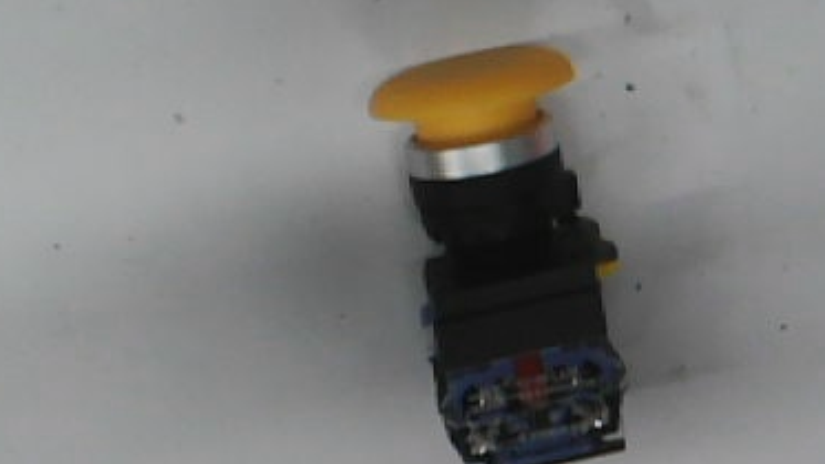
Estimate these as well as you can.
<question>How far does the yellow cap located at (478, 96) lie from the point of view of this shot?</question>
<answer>Roughly 18.7 centimeters.</answer>
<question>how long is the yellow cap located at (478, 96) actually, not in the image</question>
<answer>Roughly 3.6 centimeters.</answer>
